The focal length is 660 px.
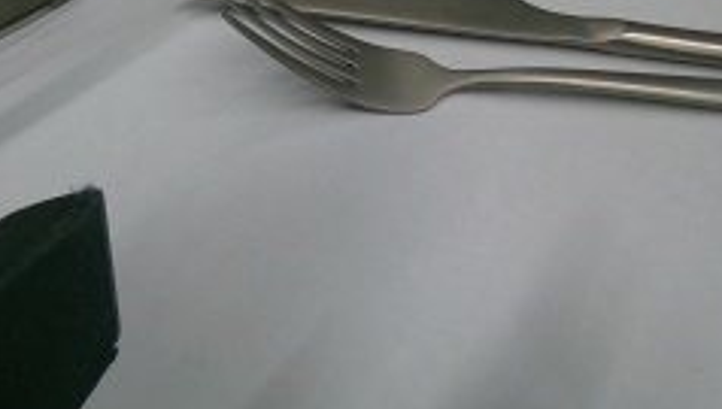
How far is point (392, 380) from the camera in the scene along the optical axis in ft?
0.452

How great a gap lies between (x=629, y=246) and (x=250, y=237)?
0.300 feet

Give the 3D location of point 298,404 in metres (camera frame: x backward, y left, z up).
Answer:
(-0.134, 0.012, -0.040)

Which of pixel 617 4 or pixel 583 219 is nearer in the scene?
pixel 583 219

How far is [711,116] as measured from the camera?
187 millimetres

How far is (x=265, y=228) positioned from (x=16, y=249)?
84 millimetres

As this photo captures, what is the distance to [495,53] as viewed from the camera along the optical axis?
0.630ft

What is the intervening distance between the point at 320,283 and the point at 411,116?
0.181 feet

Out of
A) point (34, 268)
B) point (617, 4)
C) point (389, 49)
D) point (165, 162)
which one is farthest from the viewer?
point (617, 4)

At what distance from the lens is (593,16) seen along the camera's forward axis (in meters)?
0.199

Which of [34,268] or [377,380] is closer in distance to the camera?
[34,268]

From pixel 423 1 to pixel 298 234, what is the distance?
0.088 m

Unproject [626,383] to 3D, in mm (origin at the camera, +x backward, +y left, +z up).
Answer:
(-142, -57, -38)

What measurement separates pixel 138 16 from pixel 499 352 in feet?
0.443

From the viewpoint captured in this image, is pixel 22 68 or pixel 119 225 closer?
pixel 119 225

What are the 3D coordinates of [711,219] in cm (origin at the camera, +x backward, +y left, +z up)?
(-16.7, -9.0, -0.4)

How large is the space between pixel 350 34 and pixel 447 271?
7.9 centimetres

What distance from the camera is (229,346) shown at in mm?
139

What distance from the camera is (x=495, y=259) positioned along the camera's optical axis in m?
0.155

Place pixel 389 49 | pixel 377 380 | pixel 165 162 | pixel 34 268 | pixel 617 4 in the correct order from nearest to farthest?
pixel 34 268
pixel 377 380
pixel 165 162
pixel 389 49
pixel 617 4

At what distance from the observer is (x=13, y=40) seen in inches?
7.03

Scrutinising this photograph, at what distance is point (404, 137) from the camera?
0.173m

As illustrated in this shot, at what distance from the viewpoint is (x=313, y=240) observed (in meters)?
0.154
